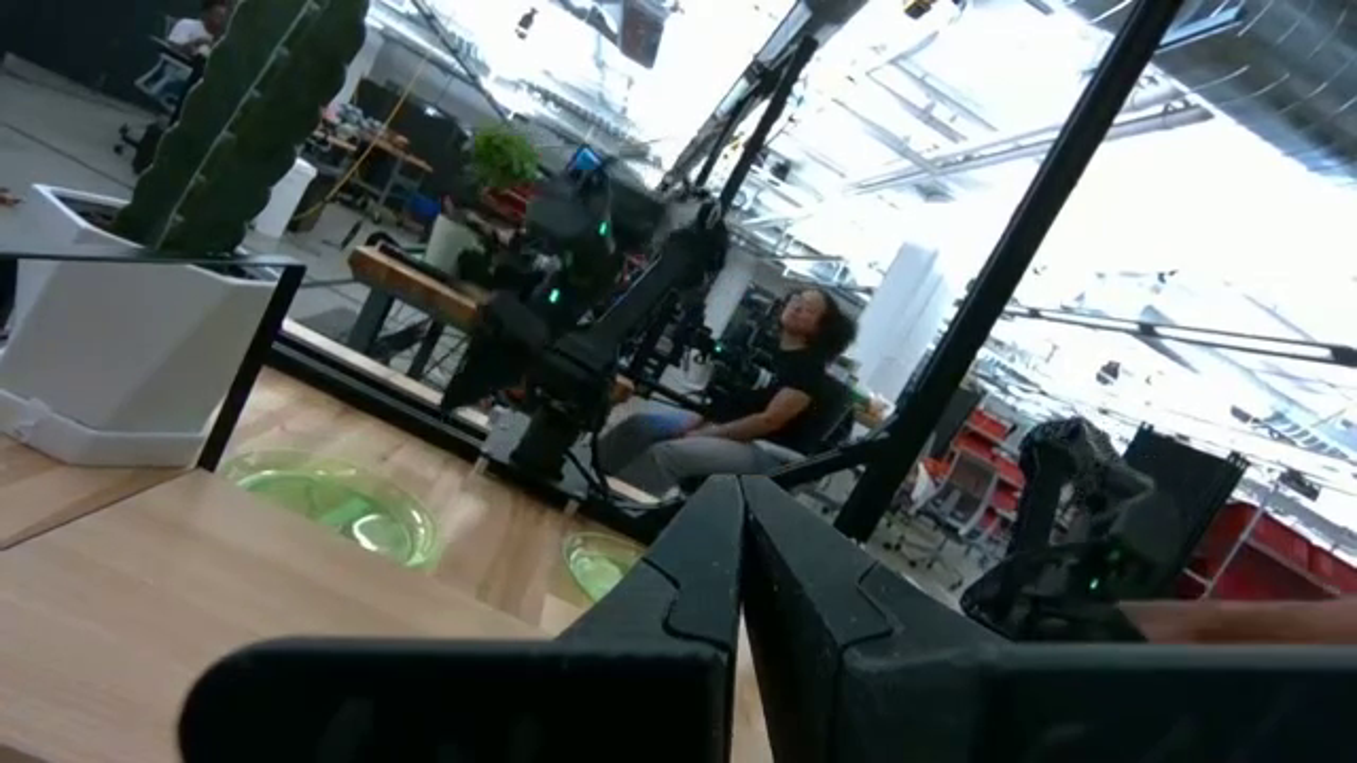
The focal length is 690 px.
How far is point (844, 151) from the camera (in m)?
4.75
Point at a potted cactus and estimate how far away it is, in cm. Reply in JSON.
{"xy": [130, 331], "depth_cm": 41.8}
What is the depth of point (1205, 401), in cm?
434.8
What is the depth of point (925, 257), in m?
4.68
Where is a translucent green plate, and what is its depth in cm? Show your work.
Pixel: (323, 488)
Opposite edges: (255, 454), (435, 544)
Apparent size = sqrt((435 - 255)^2 + (544 - 454)^2) = 201 px
Physical size: about 16.0 cm
Distance = focal length * physical size / apparent size = 690 * 16.0 / 201 = 54.9 cm
